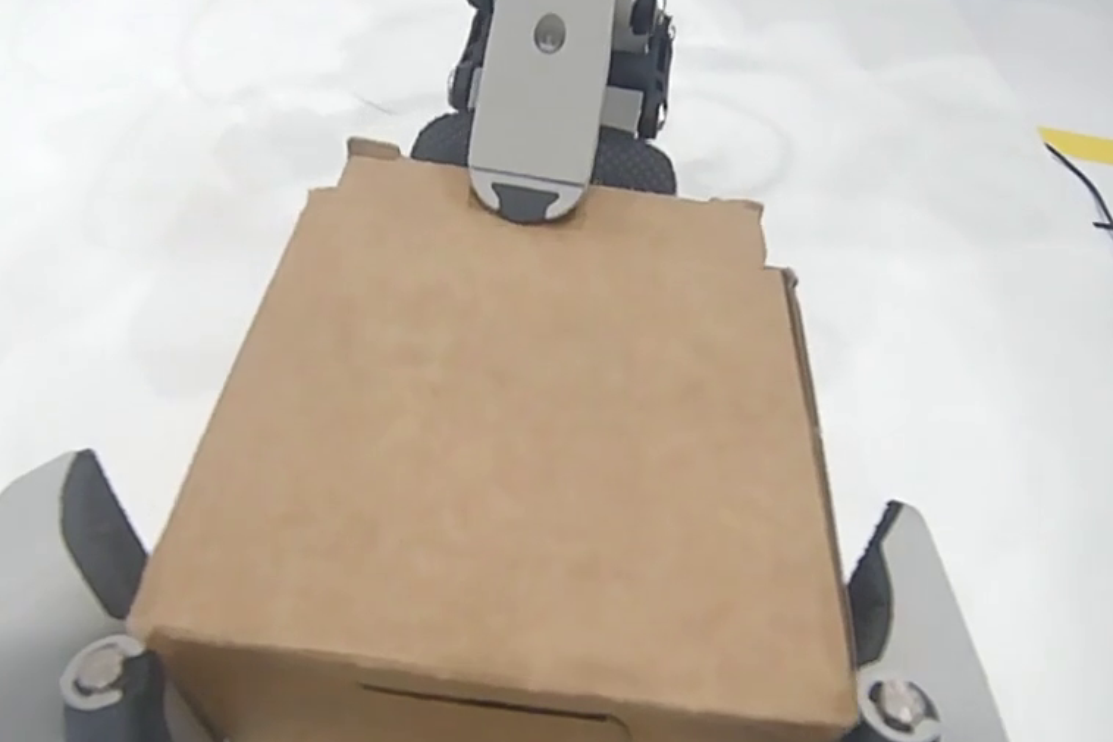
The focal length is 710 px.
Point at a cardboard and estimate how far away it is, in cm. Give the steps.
Position in the image: (502, 522)
Edge pixels: (202, 441), (833, 540)
Size in the image = √((833 - 202)² + (540 - 441)²) = 639 px
Actual size ≈ 8.2 cm
Distance = focal length · actual size / size in the image = 710 · 8.2 / 639 = 9.1 cm
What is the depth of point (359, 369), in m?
0.098
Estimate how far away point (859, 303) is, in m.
0.238
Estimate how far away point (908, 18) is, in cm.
36.6
